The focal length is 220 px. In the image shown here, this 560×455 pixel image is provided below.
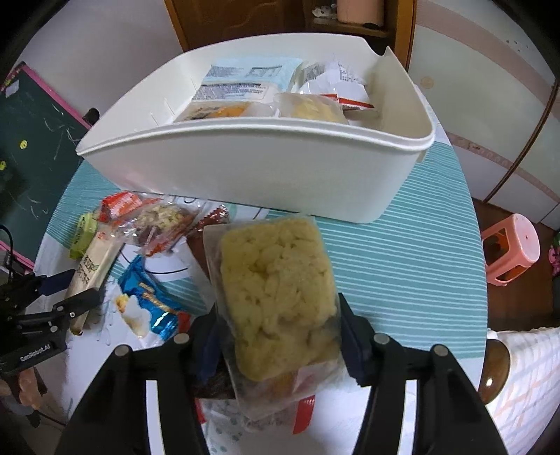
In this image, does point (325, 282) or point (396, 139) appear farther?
point (325, 282)

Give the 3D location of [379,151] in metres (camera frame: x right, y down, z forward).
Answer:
(0.042, -0.038, 0.078)

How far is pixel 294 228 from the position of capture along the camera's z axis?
11.3 centimetres

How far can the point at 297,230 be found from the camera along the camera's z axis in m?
0.112

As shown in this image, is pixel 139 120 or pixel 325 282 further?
pixel 139 120

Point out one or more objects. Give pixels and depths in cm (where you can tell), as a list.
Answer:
- plain white wall (116,38)
- pink plastic stool (511,252)
- round table (402,252): 13.7 cm

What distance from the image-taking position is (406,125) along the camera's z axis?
0.101m

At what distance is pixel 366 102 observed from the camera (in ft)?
0.596

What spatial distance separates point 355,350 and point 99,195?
13.38 inches

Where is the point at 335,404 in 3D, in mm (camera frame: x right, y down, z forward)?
(34, 102, 101)

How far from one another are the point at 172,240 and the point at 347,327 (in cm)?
12.1

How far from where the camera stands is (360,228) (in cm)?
14.9

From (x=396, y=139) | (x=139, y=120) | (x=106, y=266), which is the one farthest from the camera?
(x=139, y=120)

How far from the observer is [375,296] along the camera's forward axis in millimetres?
128

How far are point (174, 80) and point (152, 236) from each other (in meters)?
0.282

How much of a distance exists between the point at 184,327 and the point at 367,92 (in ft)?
1.066

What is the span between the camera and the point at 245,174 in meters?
0.125

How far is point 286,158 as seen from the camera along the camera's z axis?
10.2 centimetres
